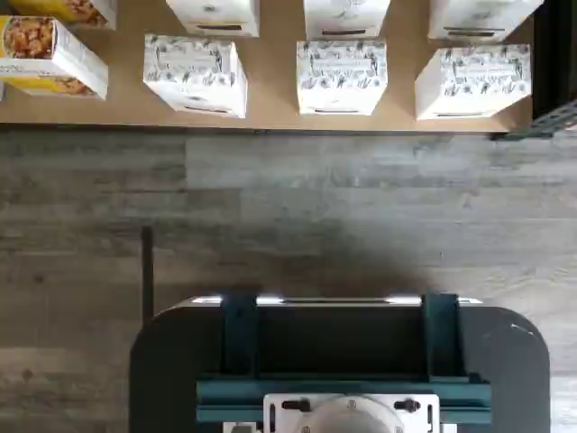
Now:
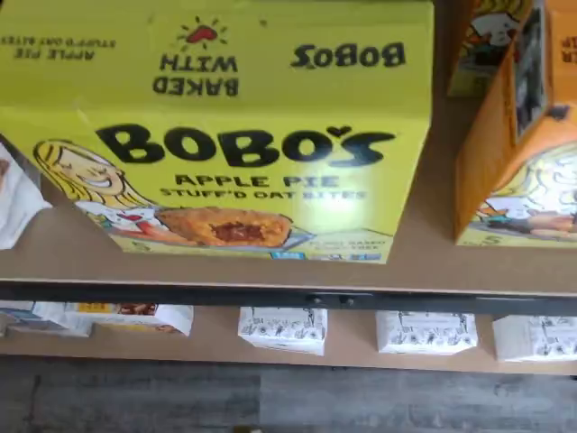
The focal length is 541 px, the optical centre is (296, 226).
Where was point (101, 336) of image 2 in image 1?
[16, 100]
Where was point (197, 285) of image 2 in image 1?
out of view
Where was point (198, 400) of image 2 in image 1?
[125, 166]
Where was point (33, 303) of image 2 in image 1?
out of view
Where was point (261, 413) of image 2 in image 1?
[188, 178]
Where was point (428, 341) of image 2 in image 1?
[338, 85]
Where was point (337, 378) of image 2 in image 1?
[262, 144]
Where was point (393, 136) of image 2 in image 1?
out of view
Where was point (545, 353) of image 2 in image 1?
[453, 93]
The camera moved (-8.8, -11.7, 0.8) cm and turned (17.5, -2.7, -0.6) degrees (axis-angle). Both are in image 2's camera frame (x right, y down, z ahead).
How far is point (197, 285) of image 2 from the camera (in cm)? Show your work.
In image 1: out of view, so can't triangulate
Depth: about 32.1 cm
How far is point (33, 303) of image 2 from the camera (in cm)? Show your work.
In image 1: out of view, so can't triangulate
Depth: about 78.2 cm
